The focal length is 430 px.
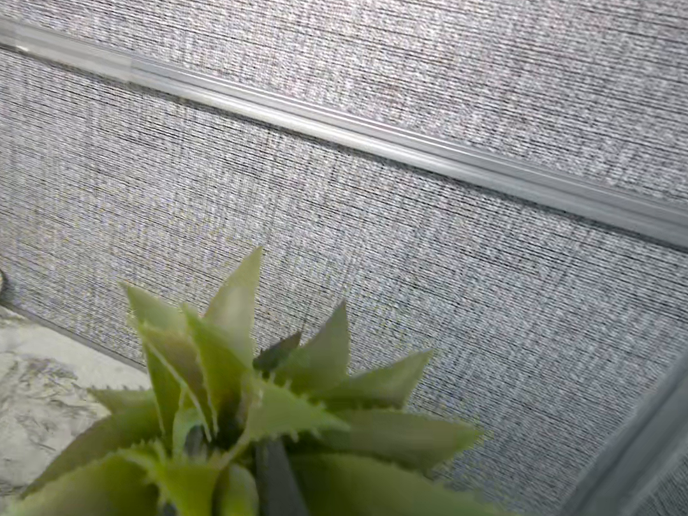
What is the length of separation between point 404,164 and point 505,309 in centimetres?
21.7

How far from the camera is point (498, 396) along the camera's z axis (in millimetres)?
673

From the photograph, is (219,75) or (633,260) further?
(633,260)

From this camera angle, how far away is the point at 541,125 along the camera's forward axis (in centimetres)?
53.9

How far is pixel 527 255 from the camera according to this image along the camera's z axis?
23.38 inches

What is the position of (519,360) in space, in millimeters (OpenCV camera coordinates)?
(215, 119, 650)

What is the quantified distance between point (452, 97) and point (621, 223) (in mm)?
214

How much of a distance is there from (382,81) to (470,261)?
0.240 m

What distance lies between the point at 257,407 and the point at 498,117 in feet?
1.705

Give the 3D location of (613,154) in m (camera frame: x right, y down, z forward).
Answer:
(0.283, -0.110, 0.548)

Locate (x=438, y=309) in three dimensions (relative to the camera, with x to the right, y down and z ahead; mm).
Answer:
(117, 60, 635)

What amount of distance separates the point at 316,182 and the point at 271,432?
0.511 metres

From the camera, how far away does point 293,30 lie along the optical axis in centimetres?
50.7

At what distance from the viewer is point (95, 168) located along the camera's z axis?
61.2 centimetres

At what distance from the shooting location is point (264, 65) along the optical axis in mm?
524

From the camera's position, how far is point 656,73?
0.514m

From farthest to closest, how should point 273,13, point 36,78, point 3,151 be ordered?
point 3,151 > point 36,78 > point 273,13

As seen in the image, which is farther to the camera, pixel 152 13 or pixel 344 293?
pixel 344 293

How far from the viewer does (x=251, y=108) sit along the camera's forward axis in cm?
51.6

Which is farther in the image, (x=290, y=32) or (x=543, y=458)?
(x=543, y=458)

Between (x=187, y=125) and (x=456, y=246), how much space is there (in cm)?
39.3

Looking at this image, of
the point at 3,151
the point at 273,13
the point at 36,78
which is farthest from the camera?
the point at 3,151

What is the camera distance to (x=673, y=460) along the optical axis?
0.622m
